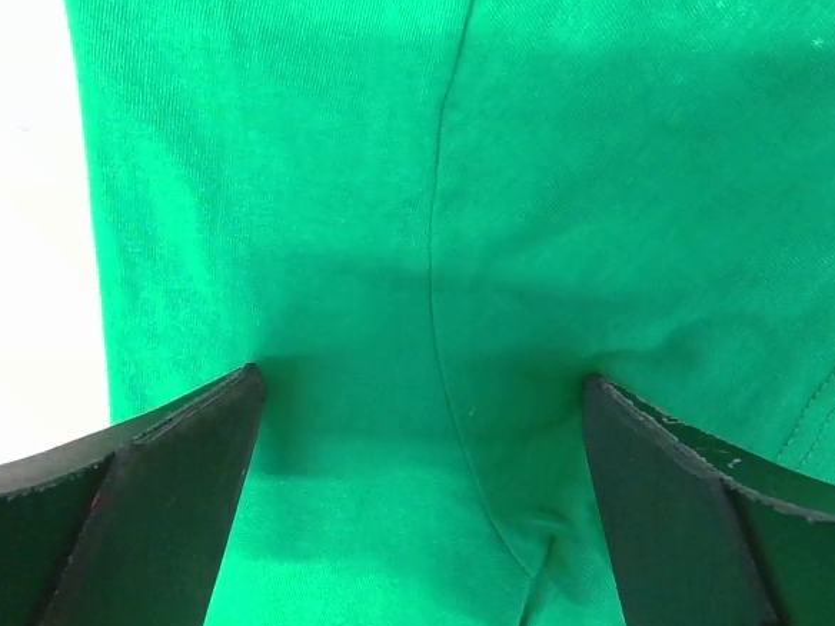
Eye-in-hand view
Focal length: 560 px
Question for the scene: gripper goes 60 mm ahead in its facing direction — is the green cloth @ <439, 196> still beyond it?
Nope
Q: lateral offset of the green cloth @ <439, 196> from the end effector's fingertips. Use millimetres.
Right by 5 mm
